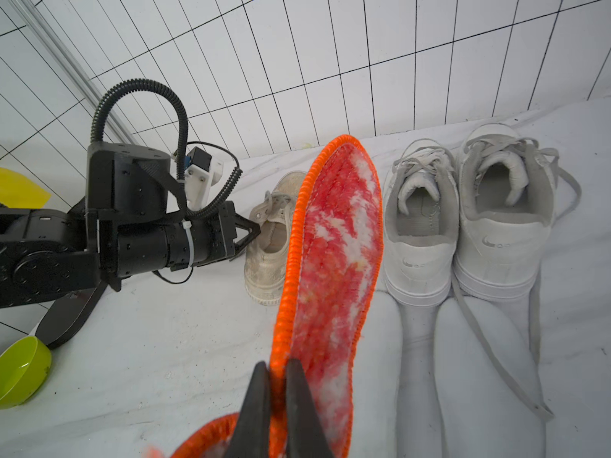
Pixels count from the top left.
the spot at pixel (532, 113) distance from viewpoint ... 50.8 centimetres
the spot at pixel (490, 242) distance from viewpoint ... 26.1 centimetres
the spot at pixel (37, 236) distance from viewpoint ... 18.4 centimetres
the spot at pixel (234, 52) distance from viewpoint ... 53.5 centimetres
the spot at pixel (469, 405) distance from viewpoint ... 25.8 centimetres
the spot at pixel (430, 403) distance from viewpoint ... 27.3 centimetres
